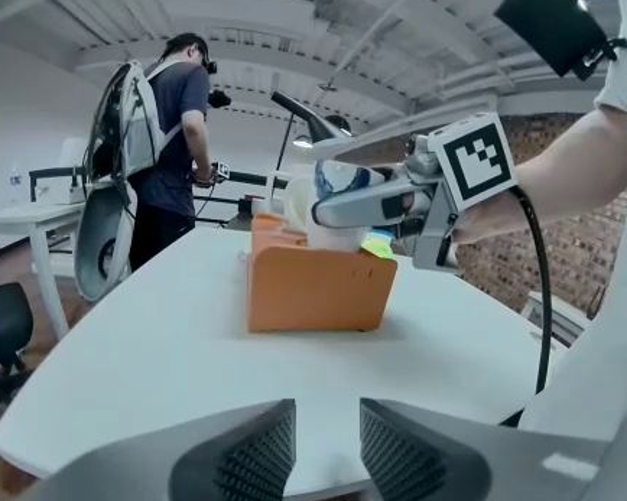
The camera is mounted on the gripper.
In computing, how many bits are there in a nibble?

Four bits

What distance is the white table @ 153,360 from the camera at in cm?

13.7

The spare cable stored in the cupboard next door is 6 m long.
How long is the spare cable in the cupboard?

The spare cable is 6 m long.

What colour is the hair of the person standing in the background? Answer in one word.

Black

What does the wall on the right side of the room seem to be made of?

It seems to be made of bricks.

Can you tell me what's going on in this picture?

A gripper worn on someone's arm reaches over an open container on a tabletop, while another person wearing a backpack stands in the background.

